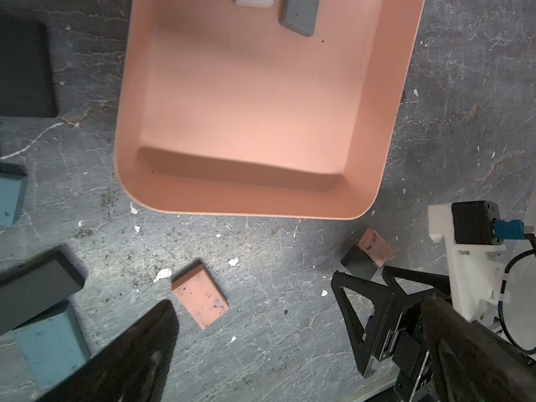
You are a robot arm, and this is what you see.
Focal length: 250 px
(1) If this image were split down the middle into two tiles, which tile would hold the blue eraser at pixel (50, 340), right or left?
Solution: left
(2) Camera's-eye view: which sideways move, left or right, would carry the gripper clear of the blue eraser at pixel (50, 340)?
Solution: right
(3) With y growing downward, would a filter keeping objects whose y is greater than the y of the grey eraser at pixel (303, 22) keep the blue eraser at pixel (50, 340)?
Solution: yes
